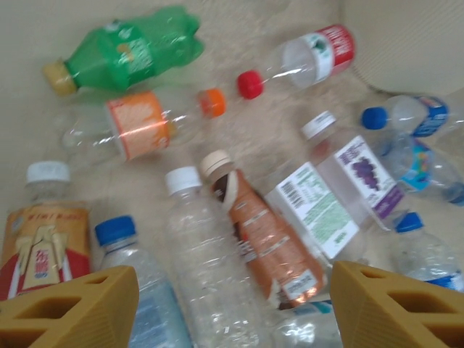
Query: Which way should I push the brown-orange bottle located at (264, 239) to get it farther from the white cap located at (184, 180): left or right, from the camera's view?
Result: Right.
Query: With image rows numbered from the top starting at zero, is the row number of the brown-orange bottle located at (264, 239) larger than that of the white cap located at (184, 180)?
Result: Yes.
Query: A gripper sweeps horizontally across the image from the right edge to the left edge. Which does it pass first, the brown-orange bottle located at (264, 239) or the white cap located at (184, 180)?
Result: The brown-orange bottle.
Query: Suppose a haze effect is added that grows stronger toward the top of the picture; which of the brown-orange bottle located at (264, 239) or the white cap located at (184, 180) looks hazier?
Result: The white cap.
